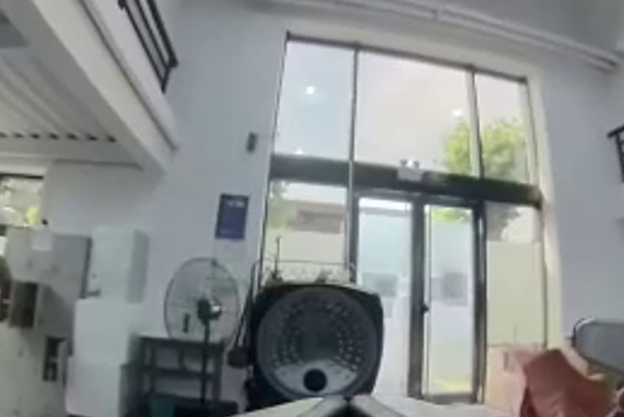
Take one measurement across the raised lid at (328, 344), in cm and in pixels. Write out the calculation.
Physical size ~ 26.7 cm
Endpoints: (244, 344), (381, 344)
Size in the image = 381 - 244 = 137 px
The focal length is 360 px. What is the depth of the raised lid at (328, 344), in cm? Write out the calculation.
Depth = focal length * physical size / size in the image = 360 * 26.7 / 137 = 70.2 cm
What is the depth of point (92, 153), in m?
3.370
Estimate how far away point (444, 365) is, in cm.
388.1
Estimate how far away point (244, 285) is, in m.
3.425
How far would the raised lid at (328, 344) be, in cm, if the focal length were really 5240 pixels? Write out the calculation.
Depth = focal length * physical size / size in the image = 5240 * 26.7 / 137 = 1021.2 cm
